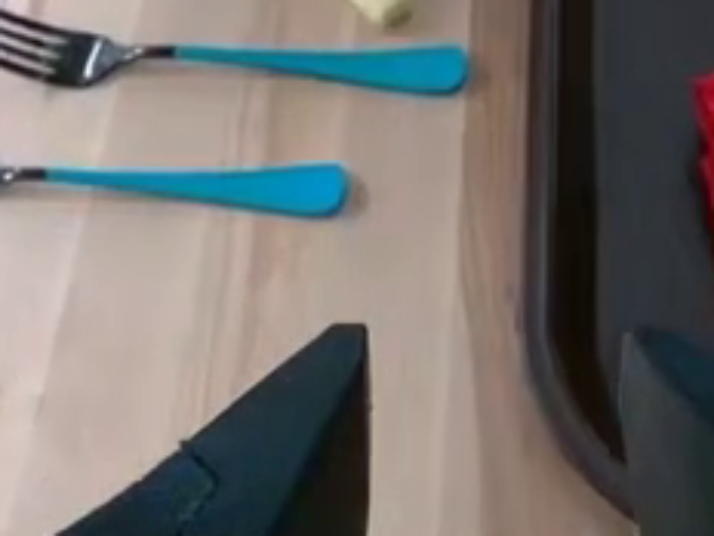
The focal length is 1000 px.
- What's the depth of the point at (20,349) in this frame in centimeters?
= 33.8
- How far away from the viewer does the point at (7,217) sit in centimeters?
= 36.4
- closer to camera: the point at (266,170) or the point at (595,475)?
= point at (595,475)
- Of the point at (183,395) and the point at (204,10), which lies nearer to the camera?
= point at (183,395)
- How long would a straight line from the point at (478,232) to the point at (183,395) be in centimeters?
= 10.6
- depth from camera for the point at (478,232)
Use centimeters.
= 32.1
